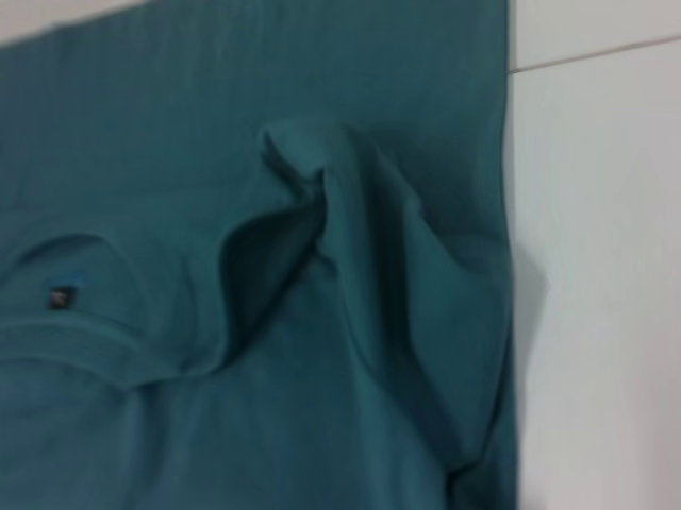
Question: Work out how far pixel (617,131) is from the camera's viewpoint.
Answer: 316 mm

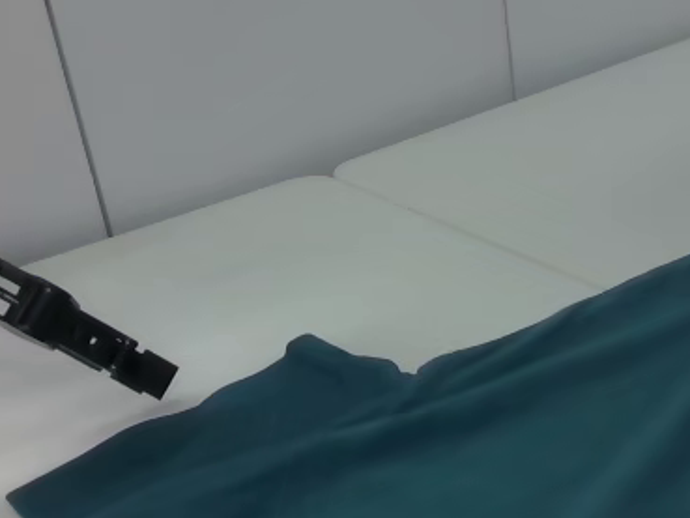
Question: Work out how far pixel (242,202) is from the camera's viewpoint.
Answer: 903 mm

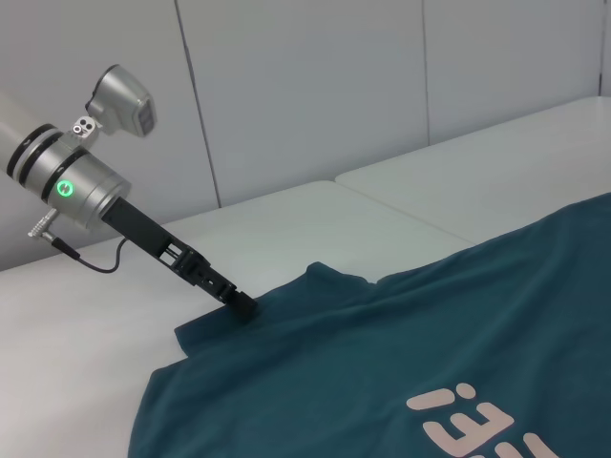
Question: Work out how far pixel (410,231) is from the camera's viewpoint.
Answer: 697 mm

